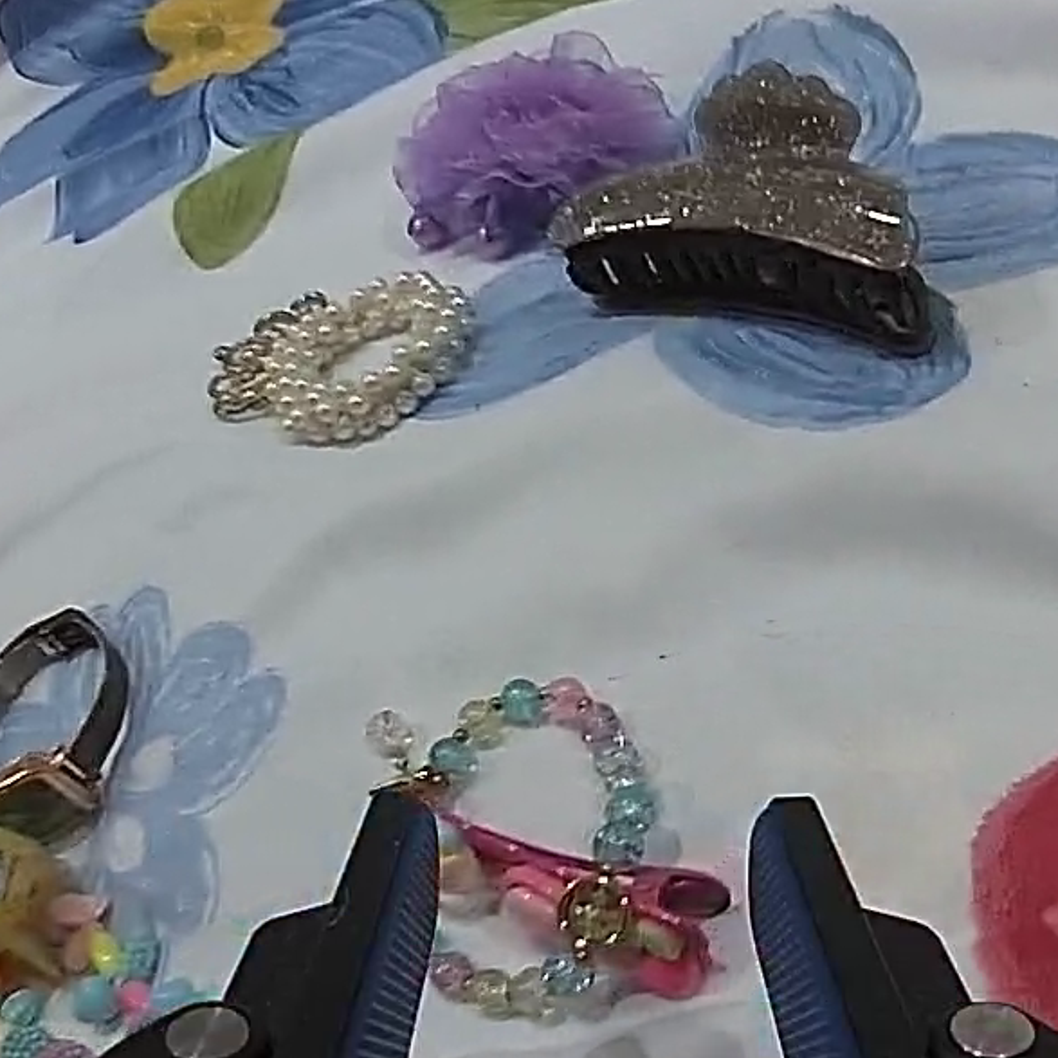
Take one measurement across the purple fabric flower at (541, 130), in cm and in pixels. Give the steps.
True size ≈ 7.7 cm
Endpoints: (410, 216), (637, 69)
Size in pixels = √((637 - 410)² + (216 - 69)²) = 270 px
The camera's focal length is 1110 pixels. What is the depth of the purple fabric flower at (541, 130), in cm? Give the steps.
Distance = focal length · true size / size in pixels = 1110 · 7.7 / 270 = 31.7 cm
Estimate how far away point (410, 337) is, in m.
0.282
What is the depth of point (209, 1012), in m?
0.078
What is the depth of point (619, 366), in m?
0.246
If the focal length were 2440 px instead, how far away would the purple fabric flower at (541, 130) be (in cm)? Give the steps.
Distance = focal length · true size / size in pixels = 2440 · 7.7 / 270 = 69.6 cm
